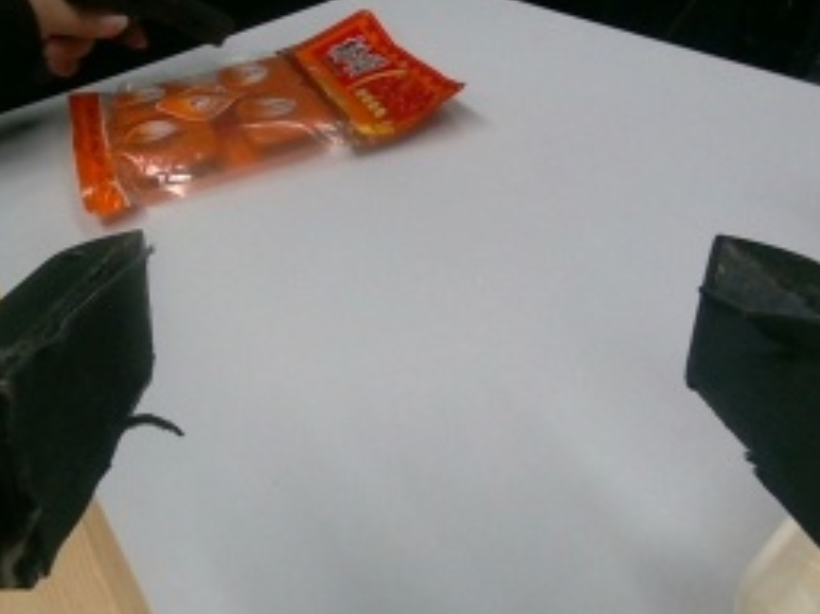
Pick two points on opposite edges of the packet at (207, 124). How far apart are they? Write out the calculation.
Actual span ≈ 25.1 cm
Opposite edges: (78, 162), (420, 64)
Span in the image = √((420 - 78)² + (162 - 64)²) = 356 px
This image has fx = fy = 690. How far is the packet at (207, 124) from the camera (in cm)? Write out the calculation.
Depth = focal length × actual span / span in the image = 690 × 25.1 / 356 = 48.6 cm
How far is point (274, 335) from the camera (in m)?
0.327
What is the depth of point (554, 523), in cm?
23.9
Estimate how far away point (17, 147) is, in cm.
50.9
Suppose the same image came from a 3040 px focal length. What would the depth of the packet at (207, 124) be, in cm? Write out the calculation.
Depth = focal length × actual span / span in the image = 3040 × 25.1 / 356 = 214.3 cm
